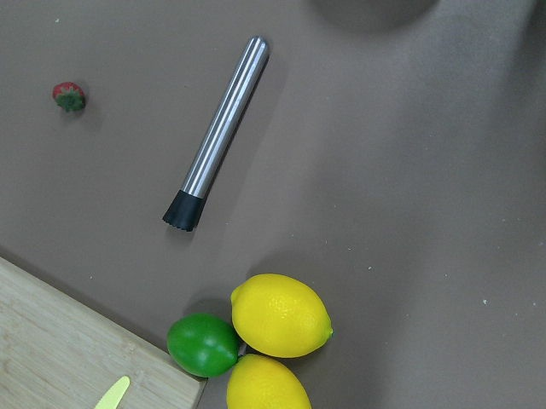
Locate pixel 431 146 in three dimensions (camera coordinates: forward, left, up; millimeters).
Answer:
(356, -142, 52)

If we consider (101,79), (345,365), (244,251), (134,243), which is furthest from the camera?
(101,79)

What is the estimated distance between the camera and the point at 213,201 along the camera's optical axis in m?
0.41

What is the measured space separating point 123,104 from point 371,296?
338 mm

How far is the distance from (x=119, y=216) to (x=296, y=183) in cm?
20.2

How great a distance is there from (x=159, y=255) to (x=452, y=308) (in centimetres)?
28.8

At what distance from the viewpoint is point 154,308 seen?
41.4 cm

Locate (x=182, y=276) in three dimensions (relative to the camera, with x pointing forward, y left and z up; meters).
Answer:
(0.409, 0.095, -0.076)

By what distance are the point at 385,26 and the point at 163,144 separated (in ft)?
0.84

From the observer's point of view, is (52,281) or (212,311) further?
(52,281)

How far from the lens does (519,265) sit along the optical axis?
12.95 inches

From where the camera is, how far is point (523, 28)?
0.34m

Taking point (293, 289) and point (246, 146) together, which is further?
point (246, 146)

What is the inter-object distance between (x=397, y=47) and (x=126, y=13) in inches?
12.18

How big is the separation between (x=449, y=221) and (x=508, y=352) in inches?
4.61

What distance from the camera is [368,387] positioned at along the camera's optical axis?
1.154ft

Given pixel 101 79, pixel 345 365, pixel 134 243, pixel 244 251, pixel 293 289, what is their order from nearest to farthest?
pixel 293 289, pixel 345 365, pixel 244 251, pixel 134 243, pixel 101 79

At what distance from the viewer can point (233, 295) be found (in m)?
0.35

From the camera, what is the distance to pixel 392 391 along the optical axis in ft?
1.14

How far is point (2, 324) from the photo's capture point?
0.45 meters

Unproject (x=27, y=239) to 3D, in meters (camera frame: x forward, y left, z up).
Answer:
(0.467, 0.292, -0.043)

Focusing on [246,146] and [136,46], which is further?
[136,46]

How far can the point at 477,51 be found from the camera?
353 mm
